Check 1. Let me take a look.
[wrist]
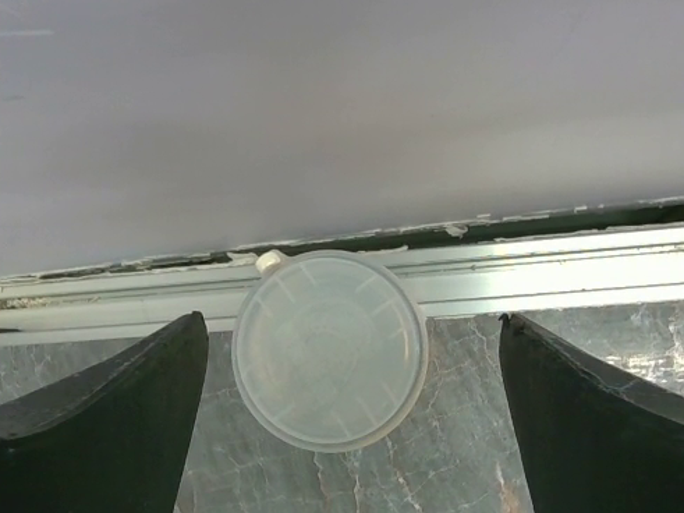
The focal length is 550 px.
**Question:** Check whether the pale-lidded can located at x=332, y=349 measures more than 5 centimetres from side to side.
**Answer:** Yes.

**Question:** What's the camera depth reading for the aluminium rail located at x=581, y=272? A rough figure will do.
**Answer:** It's about 35 centimetres away.

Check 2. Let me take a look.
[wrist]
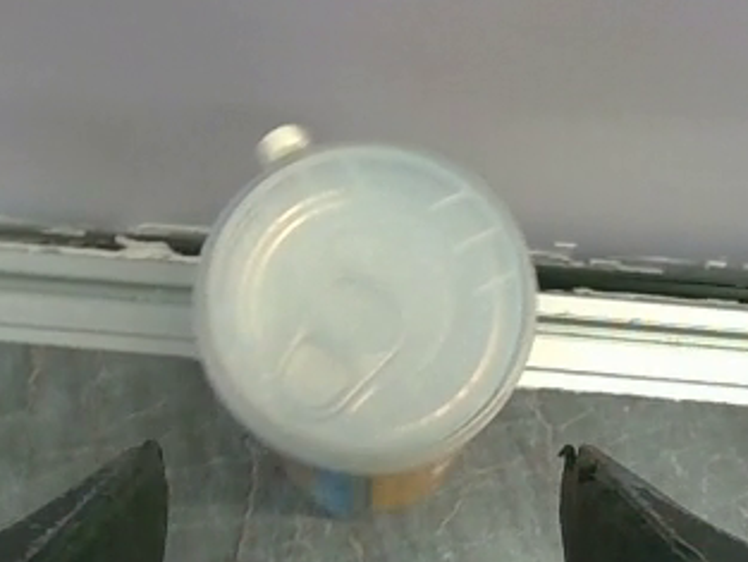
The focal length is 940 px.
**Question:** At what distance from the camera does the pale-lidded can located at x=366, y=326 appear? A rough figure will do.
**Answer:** It's roughly 18 centimetres from the lens.

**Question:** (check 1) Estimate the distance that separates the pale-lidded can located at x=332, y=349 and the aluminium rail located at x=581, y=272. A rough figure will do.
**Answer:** It comes to 23 centimetres.

